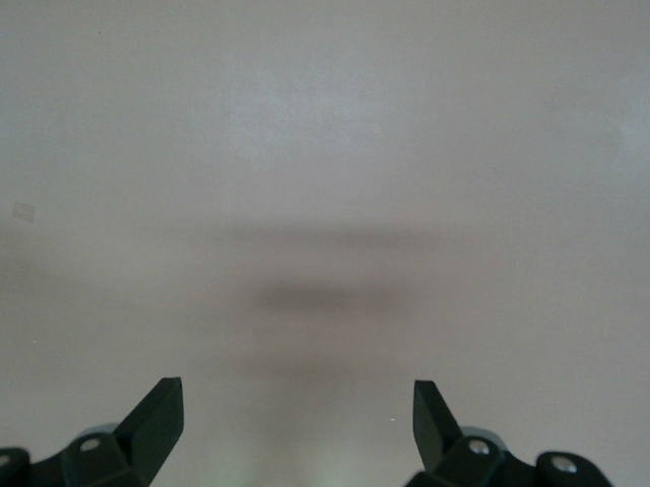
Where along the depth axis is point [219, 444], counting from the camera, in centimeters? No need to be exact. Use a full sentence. Point [219, 444] has a depth from the camera of 62 cm.
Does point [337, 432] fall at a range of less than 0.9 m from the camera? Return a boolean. true
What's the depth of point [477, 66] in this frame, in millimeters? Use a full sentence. Point [477, 66] has a depth from the camera of 521 mm.
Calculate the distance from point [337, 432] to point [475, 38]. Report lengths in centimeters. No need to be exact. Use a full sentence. Point [337, 432] and point [475, 38] are 61 cm apart.
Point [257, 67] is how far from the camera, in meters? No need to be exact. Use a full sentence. The estimated depth of point [257, 67] from the camera is 0.51 m.
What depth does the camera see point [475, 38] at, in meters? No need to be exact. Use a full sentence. The estimated depth of point [475, 38] from the camera is 0.51 m.
